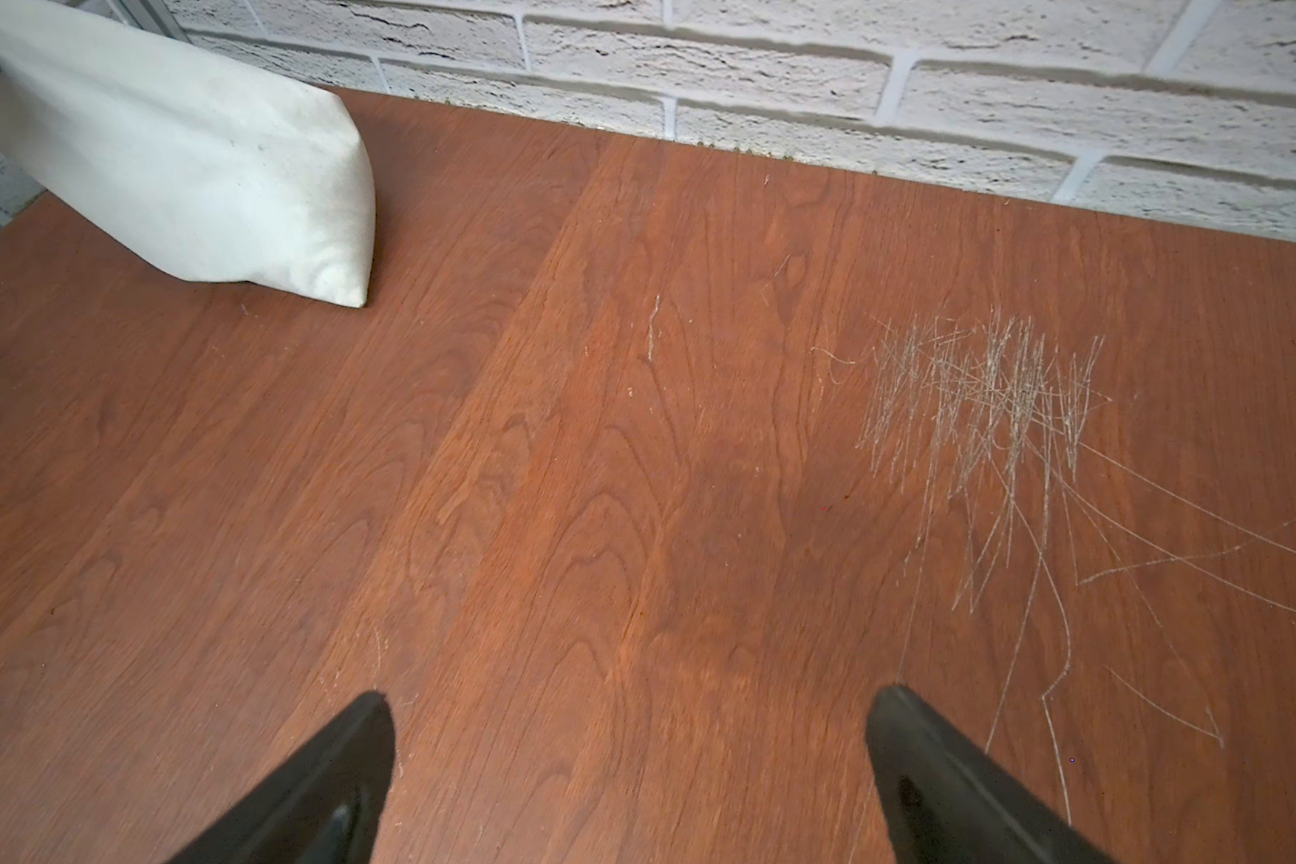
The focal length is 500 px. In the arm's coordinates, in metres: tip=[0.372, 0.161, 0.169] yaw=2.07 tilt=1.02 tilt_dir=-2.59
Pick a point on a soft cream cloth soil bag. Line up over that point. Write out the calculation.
Soft cream cloth soil bag: pixel (210, 158)
Spot straight below the gripper: (668, 746)
Gap right in the image ≈ -0.292 m
Gap up in the image ≈ 0.309 m
Image right, in the arm's axes = (cos(yaw), sin(yaw)) = (cos(2.07), sin(2.07)) = (-0.479, 0.878)
Image up, in the arm's axes = (-sin(yaw), cos(yaw)) = (-0.878, -0.479)
Move = gap right × image right + gap up × image up = -0.292 × (-0.479, 0.878) + 0.309 × (-0.878, -0.479) = (-0.131, -0.404) m
Target = tip + move = (0.372, 0.161) + (-0.131, -0.404) = (0.241, -0.243) m
Distance to move = √((-0.131)² + (-0.404)²) = 0.425 m
Lined up before moving (within 0.02 m)? 0.425 ≥ 0.02, so no
